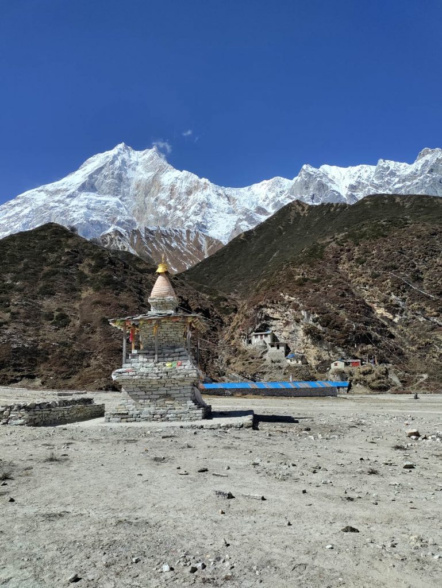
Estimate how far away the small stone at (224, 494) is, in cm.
646.7
